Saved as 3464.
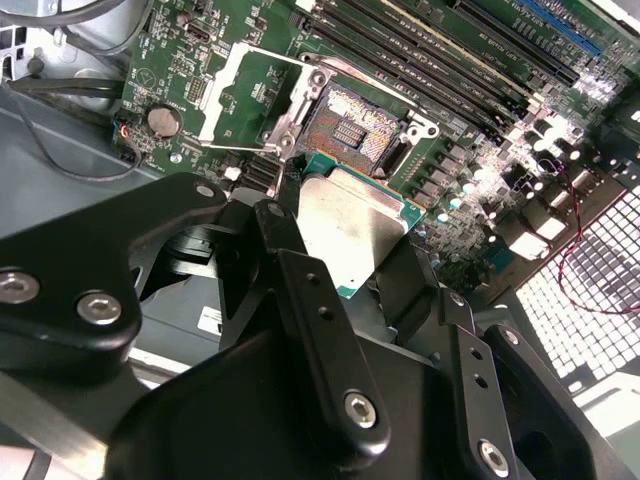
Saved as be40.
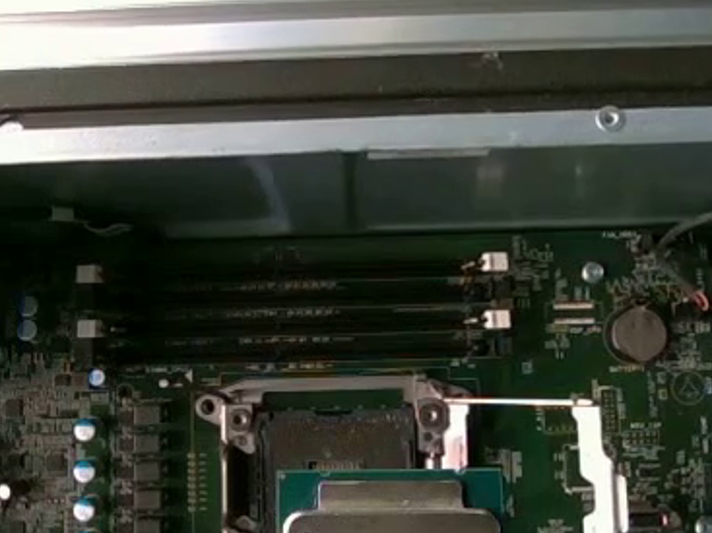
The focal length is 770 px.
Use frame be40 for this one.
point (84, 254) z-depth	292 millimetres
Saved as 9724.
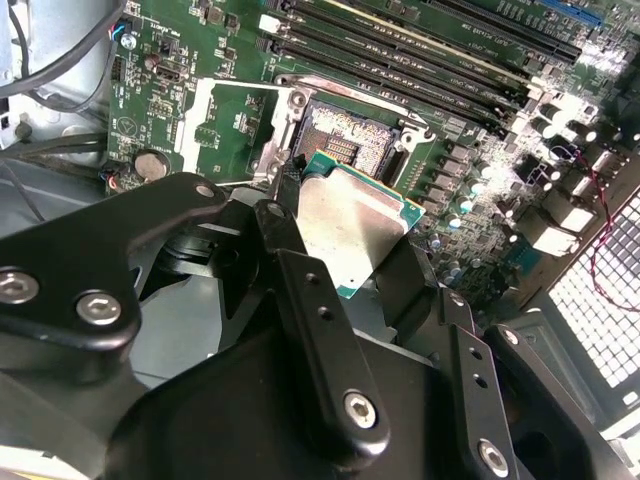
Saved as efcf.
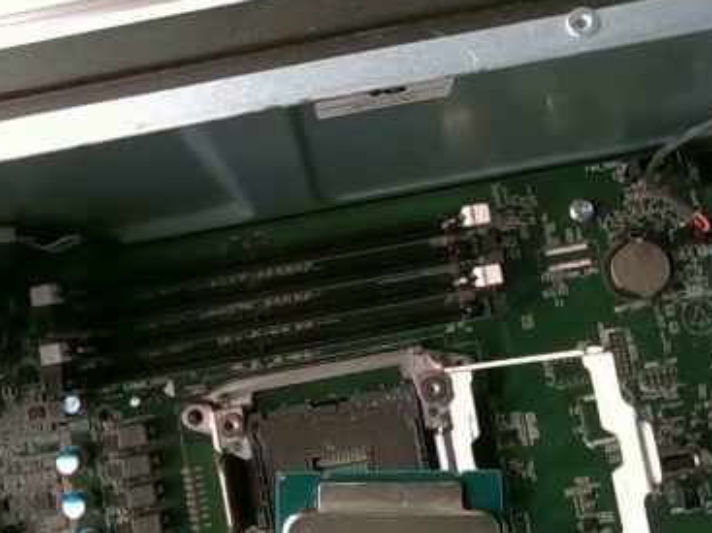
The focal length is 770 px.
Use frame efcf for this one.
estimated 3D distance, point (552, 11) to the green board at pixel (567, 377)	169 millimetres
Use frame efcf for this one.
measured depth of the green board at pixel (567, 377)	269 millimetres
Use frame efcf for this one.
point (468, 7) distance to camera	125 millimetres
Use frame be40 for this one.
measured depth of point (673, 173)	210 millimetres
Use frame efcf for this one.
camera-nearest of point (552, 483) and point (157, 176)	point (157, 176)
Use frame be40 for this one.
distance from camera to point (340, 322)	289 millimetres
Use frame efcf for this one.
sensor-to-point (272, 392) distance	267 millimetres
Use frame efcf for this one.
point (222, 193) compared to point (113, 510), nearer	point (222, 193)
